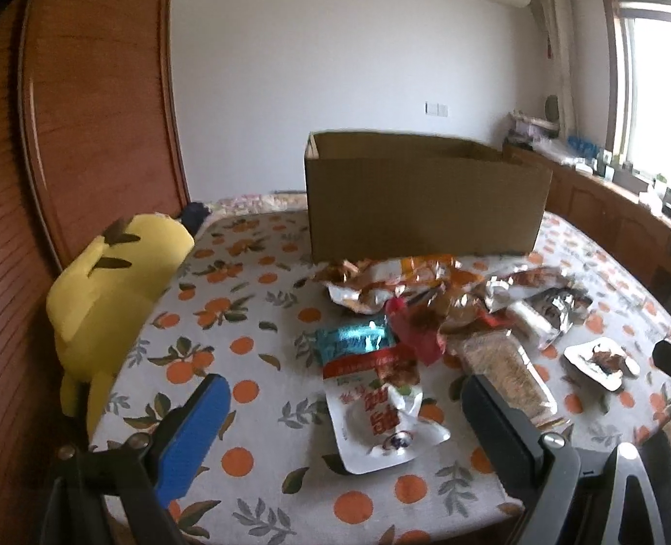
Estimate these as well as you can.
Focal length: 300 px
Tell me the distance between the spot at (185, 98) and the spot at (400, 274).
[1] 3.500 m [2] 5.630 m [3] 1.353 m [4] 2.176 m
Answer: [4]
Please identify which of the spot at (351, 168) and the spot at (242, 218) is nearest the camera.
[1] the spot at (242, 218) [2] the spot at (351, 168)
Answer: [2]
Is the spot at (256, 444) or the spot at (400, 274) the nearer one?
[1] the spot at (256, 444) [2] the spot at (400, 274)
Answer: [1]
Depth-wise, how much farther is the spot at (185, 98) than the spot at (505, 297)?
[1] 0.669 m [2] 0.151 m [3] 0.318 m [4] 1.409 m
Answer: [4]
Give me the range from the camera to the spot at (485, 98).
[1] 1.105 m [2] 1.756 m
Answer: [2]
I need the actual distance from the spot at (242, 218) to the spot at (505, 297), not the on-screen one.
[1] 0.407 m [2] 0.214 m
Answer: [1]
